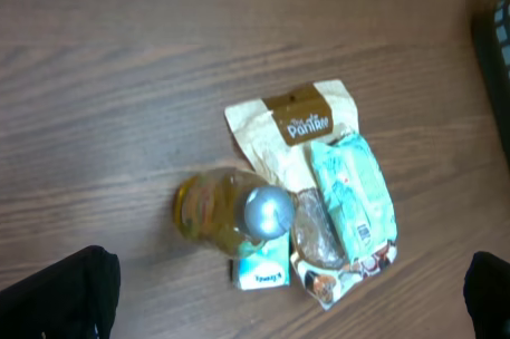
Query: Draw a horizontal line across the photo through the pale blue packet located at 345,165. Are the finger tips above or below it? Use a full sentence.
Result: In the photo, the finger tips are below the pale blue packet located at 345,165.
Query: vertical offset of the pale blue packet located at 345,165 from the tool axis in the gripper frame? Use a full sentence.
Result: The gripper's vertical error to the pale blue packet located at 345,165, expressed in its own frame, is 11.6 centimetres down.
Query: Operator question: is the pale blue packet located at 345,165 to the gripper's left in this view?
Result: No
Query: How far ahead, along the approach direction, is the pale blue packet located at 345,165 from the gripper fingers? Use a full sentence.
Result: Counting only the direction the gripper points, the pale blue packet located at 345,165 is ahead of the jaw tips by 25.1 centimetres.
